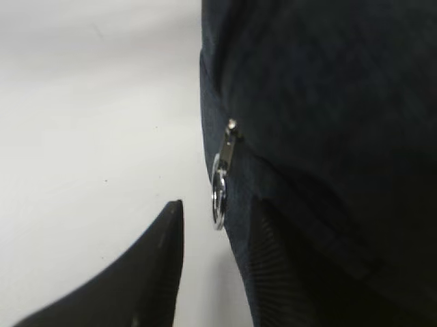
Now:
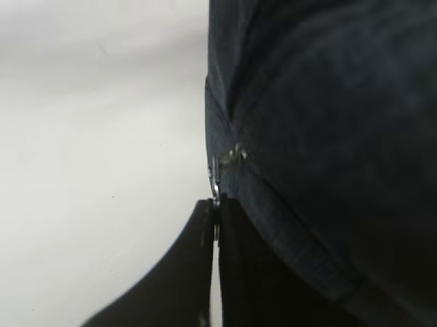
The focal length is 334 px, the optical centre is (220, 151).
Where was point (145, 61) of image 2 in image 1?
[140, 42]
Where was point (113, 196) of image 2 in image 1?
[104, 182]
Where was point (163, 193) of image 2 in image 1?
[158, 179]
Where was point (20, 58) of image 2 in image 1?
[9, 39]
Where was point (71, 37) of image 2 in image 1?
[62, 17]
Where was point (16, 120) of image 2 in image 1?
[3, 103]
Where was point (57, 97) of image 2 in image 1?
[47, 79]
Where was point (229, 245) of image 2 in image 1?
on the gripper
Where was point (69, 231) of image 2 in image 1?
[58, 219]
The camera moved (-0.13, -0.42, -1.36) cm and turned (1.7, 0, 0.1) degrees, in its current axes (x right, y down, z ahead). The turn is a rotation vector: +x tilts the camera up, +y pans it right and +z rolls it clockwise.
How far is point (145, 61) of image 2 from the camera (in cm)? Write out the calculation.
Match in image 1: (140, 42)
Lens distortion: small
With the camera's turn undone = (140, 42) rotated by (-1.7, 0, -0.1) degrees = (141, 53)
Shift in y = 53 - 61 = -8 px, too small to triangulate
Depth ~ 33.1 cm
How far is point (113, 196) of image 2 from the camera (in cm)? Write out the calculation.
Match in image 1: (104, 182)
Lens distortion: small
With the camera's turn undone = (104, 182) rotated by (-1.7, 0, -0.1) degrees = (104, 192)
Shift in x = 104 - 113 = -9 px, too small to triangulate
Depth ~ 22.7 cm
